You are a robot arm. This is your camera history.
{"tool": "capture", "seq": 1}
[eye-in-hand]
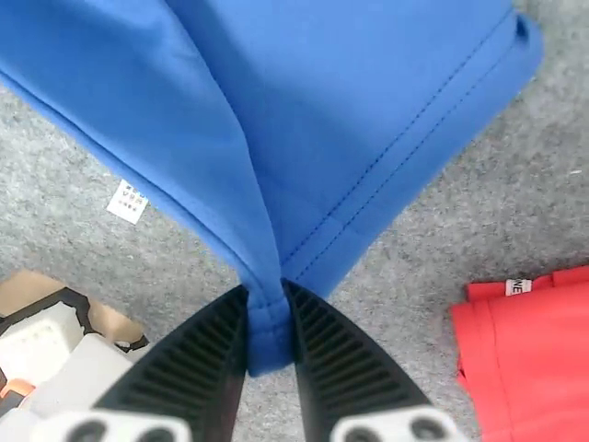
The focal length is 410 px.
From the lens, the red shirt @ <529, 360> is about 7.4 inches away.
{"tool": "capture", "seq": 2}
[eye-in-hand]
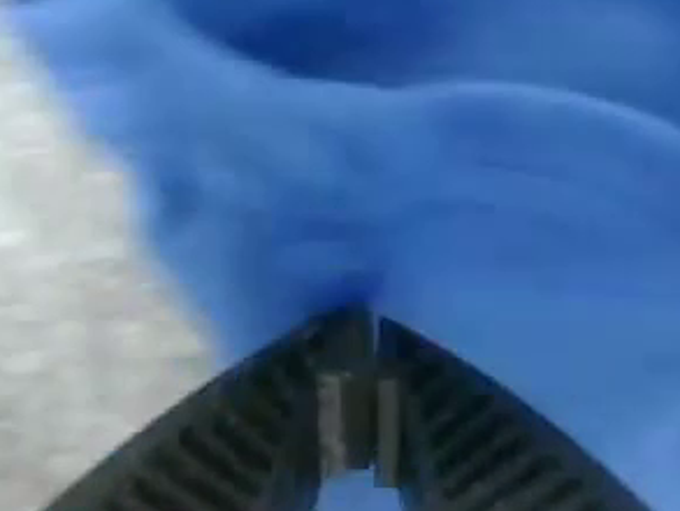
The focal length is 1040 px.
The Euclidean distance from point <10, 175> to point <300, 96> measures 1.8 inches.
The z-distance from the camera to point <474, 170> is 5.3 inches.
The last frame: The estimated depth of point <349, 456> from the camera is 4.7 inches.
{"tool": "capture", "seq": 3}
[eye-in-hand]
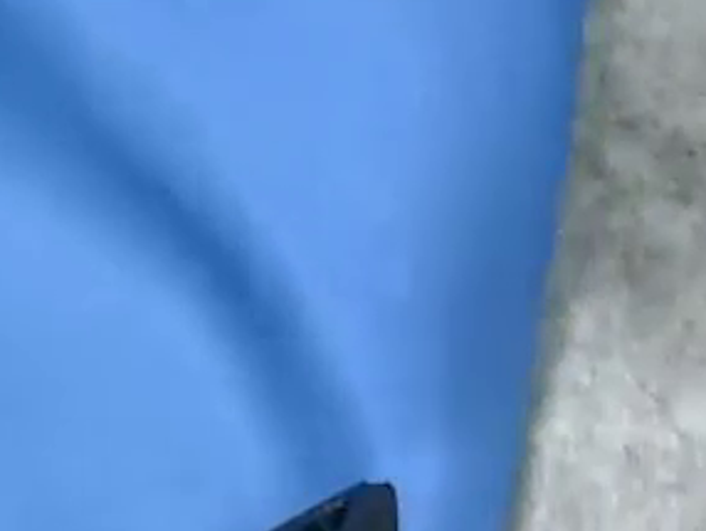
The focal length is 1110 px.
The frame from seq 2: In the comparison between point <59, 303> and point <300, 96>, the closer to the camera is point <300, 96>.
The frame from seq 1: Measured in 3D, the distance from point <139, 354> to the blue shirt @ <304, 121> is 6.8 inches.
